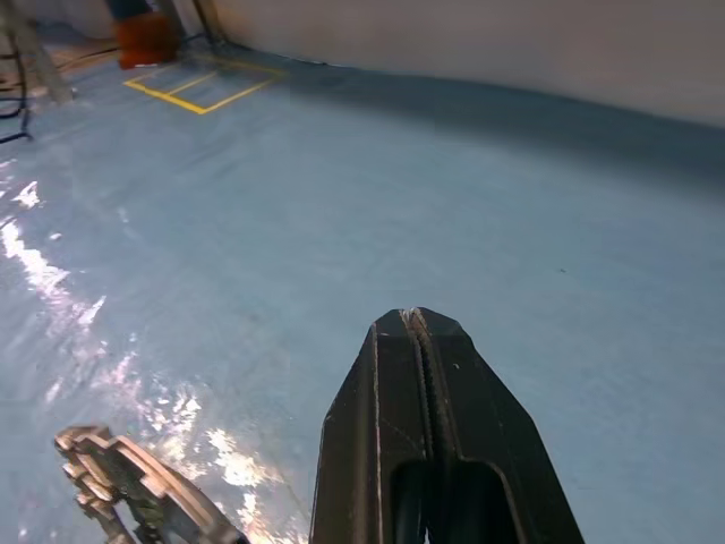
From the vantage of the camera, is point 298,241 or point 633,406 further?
point 298,241

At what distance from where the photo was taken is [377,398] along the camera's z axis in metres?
0.068

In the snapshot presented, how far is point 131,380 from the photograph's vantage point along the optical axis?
0.285 meters

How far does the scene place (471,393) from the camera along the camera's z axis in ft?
0.224

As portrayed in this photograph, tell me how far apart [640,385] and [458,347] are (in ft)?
0.715

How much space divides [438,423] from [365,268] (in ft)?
0.899

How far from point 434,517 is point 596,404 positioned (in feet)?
0.689

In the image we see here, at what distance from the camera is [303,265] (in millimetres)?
348

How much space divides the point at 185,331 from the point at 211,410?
0.074 m

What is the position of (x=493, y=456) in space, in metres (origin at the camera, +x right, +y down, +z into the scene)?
(0.018, 0.024, 0.059)

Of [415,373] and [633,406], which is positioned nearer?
[415,373]

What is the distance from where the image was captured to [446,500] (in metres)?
0.062

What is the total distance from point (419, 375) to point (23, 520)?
25.5 cm

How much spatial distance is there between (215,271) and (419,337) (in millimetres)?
302

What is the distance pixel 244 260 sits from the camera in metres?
0.364

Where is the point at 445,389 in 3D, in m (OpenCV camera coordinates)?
(0.014, 0.018, 0.068)

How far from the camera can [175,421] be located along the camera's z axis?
256 mm

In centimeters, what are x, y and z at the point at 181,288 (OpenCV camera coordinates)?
(-13.5, 1.1, 34.7)

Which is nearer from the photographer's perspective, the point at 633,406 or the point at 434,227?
the point at 633,406

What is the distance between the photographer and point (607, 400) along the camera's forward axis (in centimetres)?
23.7

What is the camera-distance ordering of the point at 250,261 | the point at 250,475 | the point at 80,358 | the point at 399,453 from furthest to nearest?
the point at 250,261 > the point at 80,358 > the point at 250,475 > the point at 399,453

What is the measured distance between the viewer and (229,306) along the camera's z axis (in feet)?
1.061

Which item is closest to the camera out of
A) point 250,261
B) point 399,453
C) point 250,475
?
point 399,453
